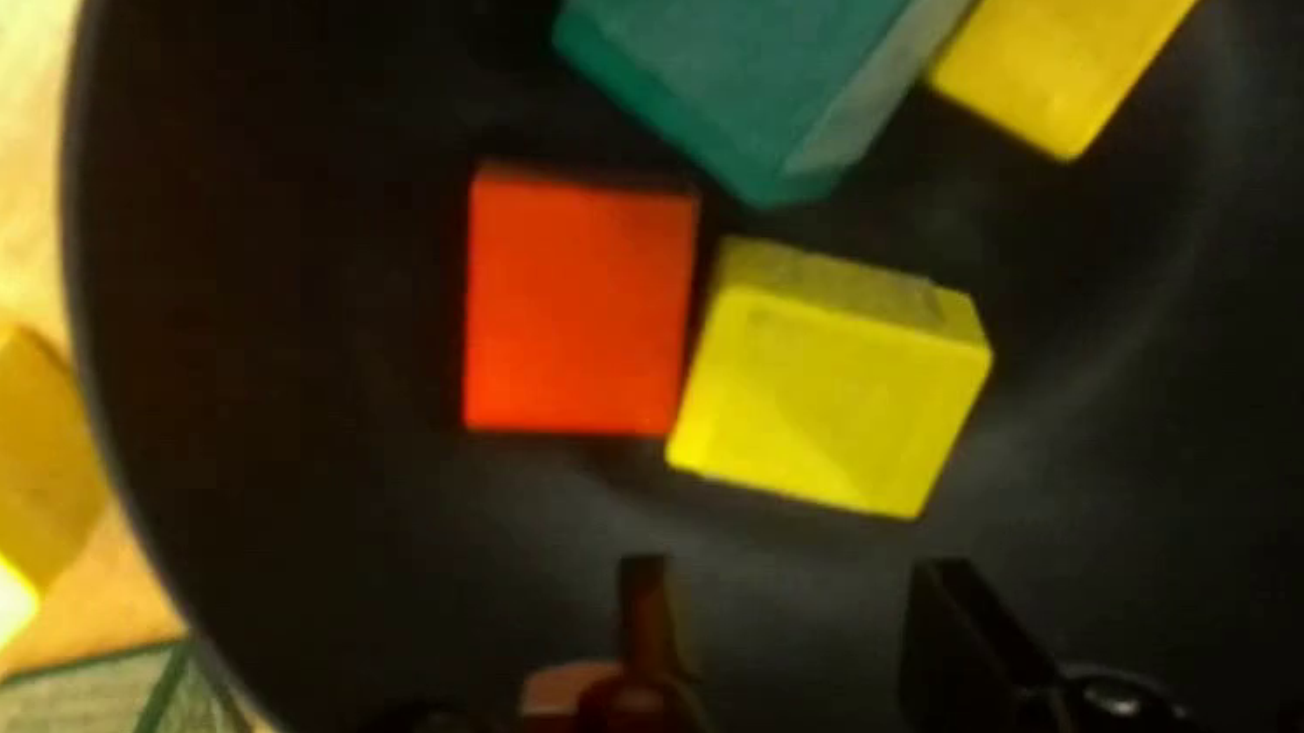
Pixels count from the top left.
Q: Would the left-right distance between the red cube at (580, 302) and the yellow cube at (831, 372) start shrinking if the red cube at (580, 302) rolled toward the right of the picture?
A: yes
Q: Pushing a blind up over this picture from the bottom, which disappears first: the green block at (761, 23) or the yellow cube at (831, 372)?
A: the yellow cube
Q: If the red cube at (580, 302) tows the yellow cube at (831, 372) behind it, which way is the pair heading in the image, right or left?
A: left
